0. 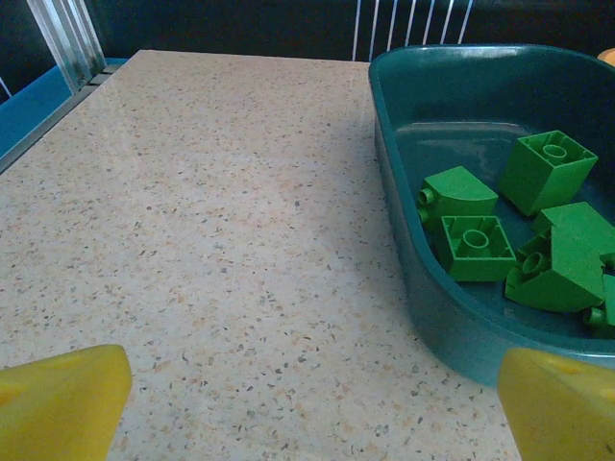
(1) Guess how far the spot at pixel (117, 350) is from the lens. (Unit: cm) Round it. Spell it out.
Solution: Nine centimetres
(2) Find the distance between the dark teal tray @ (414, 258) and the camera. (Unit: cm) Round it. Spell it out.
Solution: Fifteen centimetres
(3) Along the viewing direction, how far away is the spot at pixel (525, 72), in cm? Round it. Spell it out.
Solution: Twenty-eight centimetres
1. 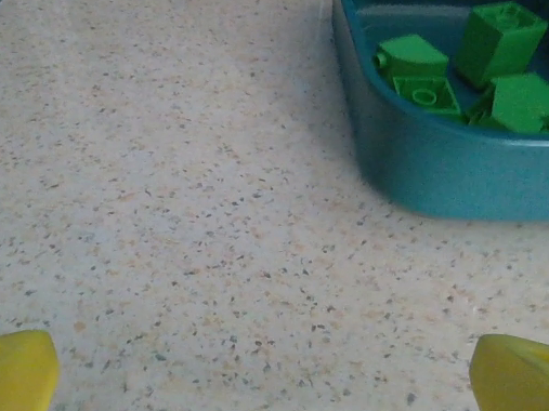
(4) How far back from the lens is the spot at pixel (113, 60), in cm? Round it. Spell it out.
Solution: Twenty-nine centimetres
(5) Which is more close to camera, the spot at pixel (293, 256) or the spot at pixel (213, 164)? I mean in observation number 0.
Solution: The spot at pixel (293, 256)
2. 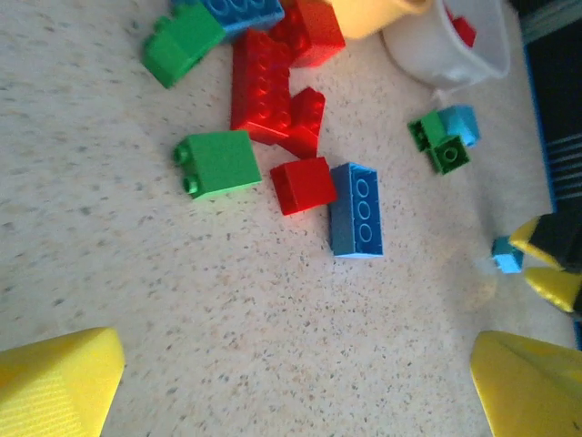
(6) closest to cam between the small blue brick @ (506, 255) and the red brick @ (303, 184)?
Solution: The red brick
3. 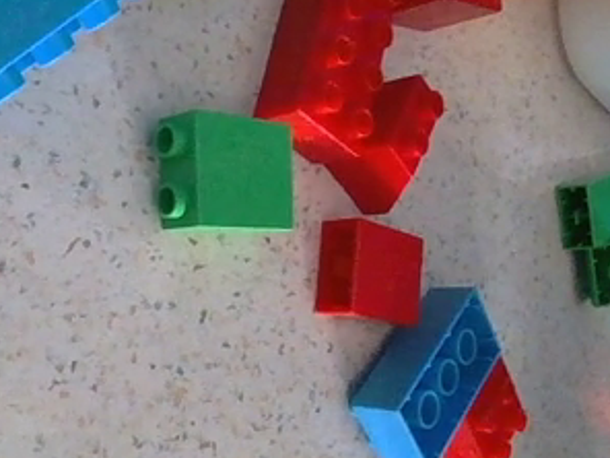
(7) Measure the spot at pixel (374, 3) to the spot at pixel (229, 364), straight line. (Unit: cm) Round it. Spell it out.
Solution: Twelve centimetres
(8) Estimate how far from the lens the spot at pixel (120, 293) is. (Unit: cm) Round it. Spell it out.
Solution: Twenty-one centimetres
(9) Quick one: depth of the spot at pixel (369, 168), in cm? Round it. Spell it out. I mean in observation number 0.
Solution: Twenty-eight centimetres
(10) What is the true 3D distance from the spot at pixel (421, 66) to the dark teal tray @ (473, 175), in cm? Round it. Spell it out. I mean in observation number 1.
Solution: Ten centimetres
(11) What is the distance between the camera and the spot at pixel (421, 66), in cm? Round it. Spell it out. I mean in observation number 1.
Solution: Twenty-five centimetres
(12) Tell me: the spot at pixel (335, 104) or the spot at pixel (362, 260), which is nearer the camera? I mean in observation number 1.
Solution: The spot at pixel (362, 260)
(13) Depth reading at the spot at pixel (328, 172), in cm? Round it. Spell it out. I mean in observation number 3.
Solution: Twenty-eight centimetres
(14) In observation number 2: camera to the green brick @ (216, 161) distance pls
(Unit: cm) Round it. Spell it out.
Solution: Nineteen centimetres
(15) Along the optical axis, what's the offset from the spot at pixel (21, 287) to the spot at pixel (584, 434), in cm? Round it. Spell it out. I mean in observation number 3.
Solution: Twenty-four centimetres
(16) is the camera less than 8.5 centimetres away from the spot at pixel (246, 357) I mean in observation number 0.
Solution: No
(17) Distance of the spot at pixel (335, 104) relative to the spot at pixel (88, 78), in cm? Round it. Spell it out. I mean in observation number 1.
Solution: Sixteen centimetres
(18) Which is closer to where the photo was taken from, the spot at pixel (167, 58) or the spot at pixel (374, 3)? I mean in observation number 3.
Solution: The spot at pixel (167, 58)
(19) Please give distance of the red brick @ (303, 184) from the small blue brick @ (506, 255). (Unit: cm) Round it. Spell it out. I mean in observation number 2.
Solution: Thirty-one centimetres
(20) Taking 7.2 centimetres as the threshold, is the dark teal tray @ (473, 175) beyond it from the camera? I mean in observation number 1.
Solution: Yes
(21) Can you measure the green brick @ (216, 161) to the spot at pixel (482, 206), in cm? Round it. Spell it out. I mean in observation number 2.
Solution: Thirty-seven centimetres
